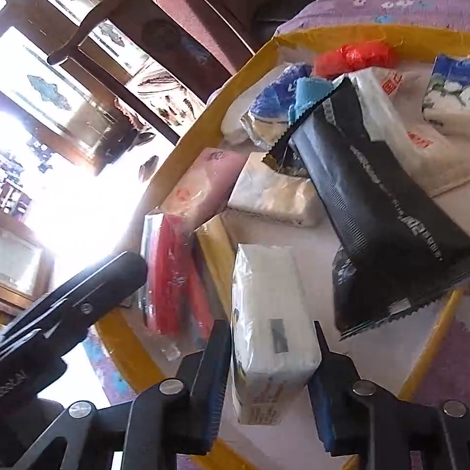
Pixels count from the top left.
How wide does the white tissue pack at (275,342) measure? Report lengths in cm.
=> Around 3cm across.
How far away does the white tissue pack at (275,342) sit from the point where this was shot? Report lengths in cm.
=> 9cm or so.
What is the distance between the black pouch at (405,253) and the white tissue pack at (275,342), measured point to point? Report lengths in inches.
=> My estimate is 2in.
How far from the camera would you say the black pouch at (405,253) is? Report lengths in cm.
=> I'd estimate 11cm.
